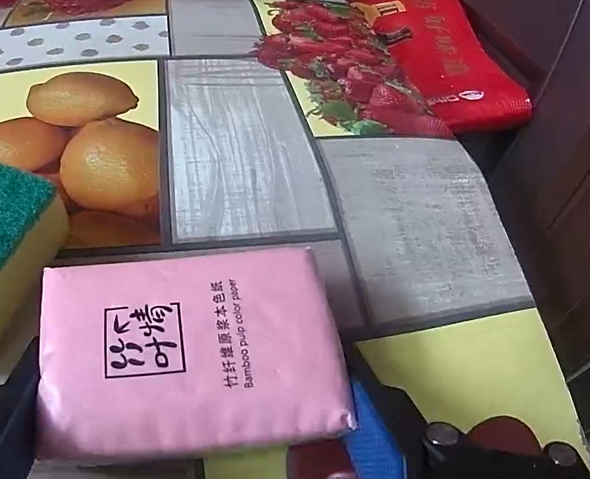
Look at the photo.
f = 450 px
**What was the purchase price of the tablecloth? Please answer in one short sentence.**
The price of the tablecloth cannot be determined from the photo.

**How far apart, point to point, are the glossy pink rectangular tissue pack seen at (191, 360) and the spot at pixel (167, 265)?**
2.5 centimeters

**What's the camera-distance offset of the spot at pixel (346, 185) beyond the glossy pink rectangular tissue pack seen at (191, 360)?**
7.6 centimeters

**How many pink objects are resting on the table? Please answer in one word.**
One

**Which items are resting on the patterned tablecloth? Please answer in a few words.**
Pink tissue pack, sponge, red packet

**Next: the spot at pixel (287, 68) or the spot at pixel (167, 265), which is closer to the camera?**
the spot at pixel (167, 265)

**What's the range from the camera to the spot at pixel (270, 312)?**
10.3 centimeters

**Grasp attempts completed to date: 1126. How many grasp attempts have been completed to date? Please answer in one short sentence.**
A total of 1126 grasp attempts have been completed to date.

